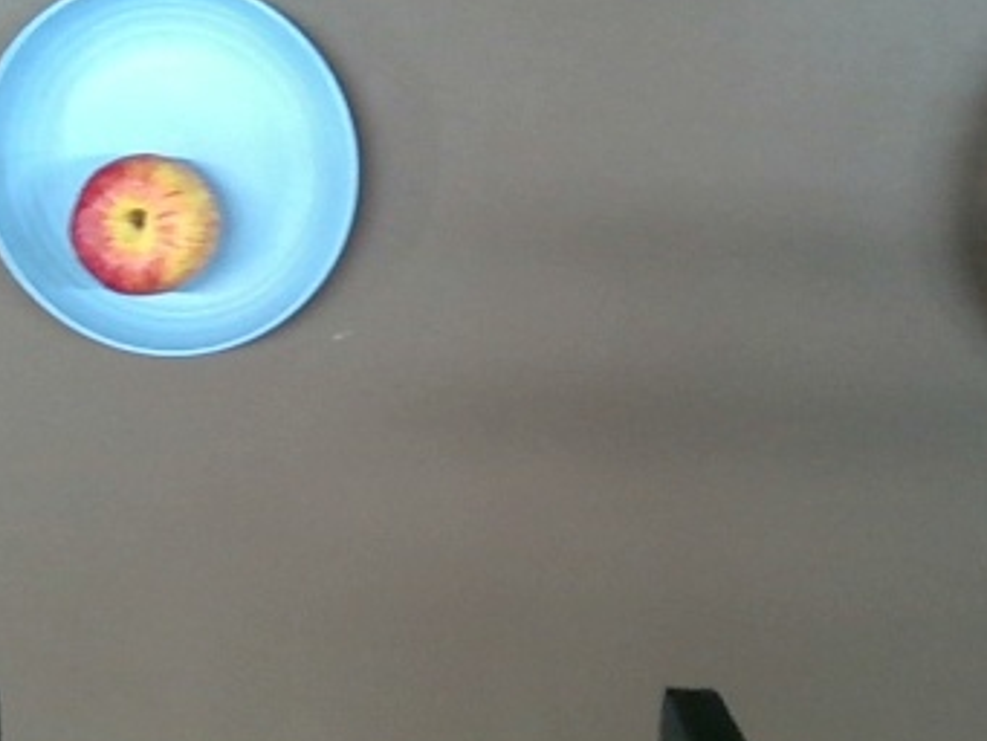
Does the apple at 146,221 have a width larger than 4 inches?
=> no
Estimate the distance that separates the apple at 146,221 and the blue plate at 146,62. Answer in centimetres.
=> roughly 9.6 centimetres
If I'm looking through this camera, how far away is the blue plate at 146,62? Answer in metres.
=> roughly 0.591 metres
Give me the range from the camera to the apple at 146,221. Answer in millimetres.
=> roughly 553 millimetres
